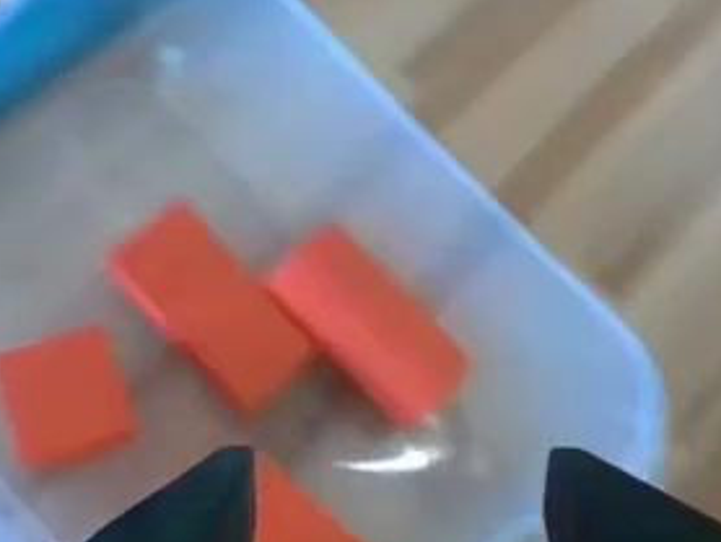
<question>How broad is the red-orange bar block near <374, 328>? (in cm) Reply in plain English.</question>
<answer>Measured across, the red-orange bar block near <374, 328> comes to 2.9 cm.</answer>
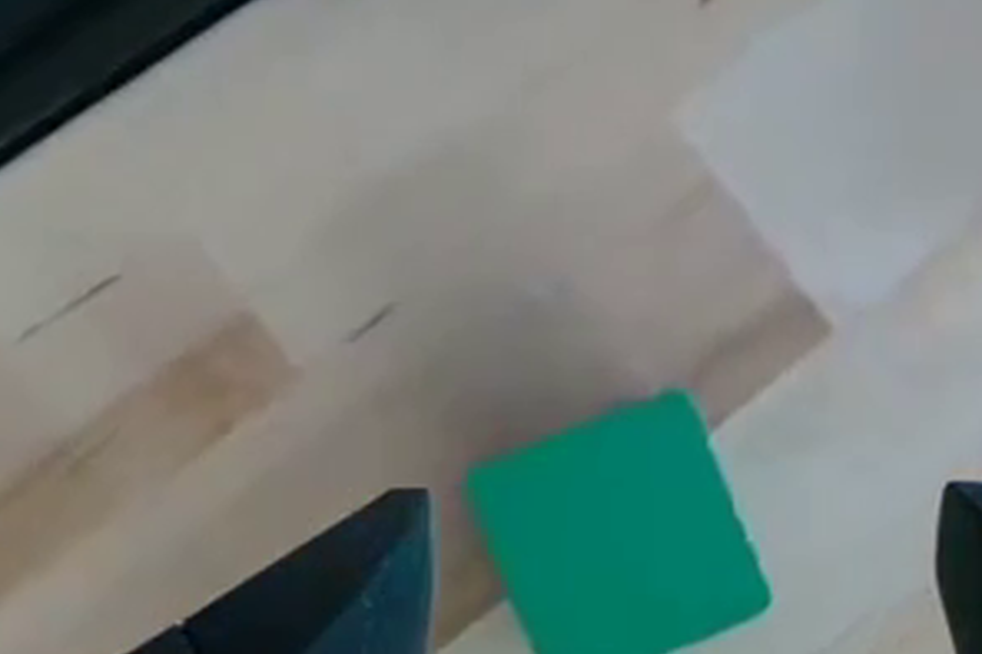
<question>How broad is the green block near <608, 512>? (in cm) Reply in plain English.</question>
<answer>Measured across, the green block near <608, 512> comes to 2.9 cm.</answer>
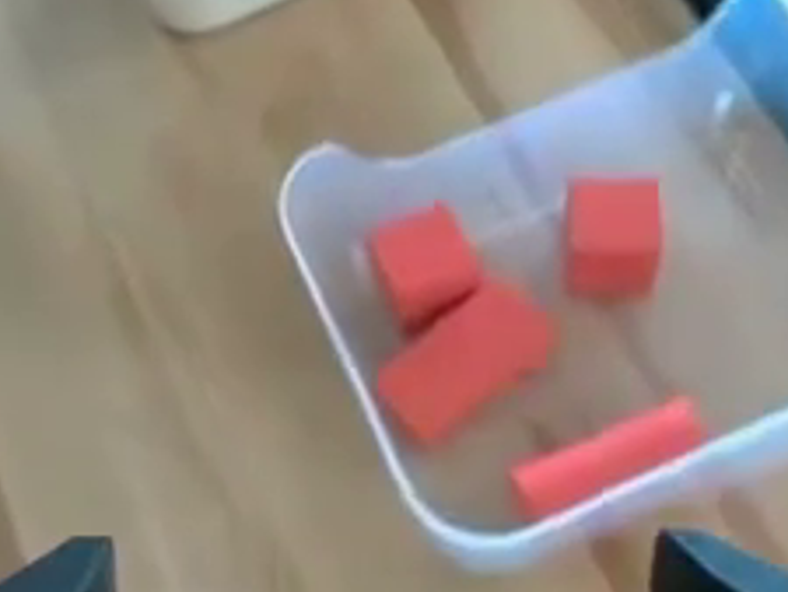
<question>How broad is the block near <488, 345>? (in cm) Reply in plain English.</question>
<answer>Measured across, the block near <488, 345> comes to 3.4 cm.</answer>
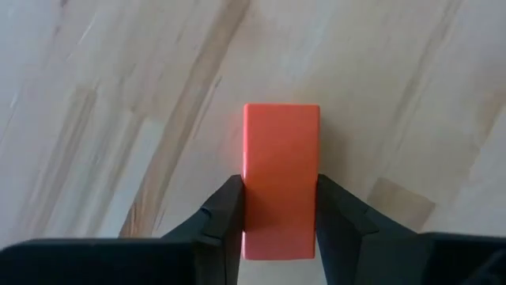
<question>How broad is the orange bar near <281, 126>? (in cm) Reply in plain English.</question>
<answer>Measured across, the orange bar near <281, 126> comes to 2.6 cm.</answer>
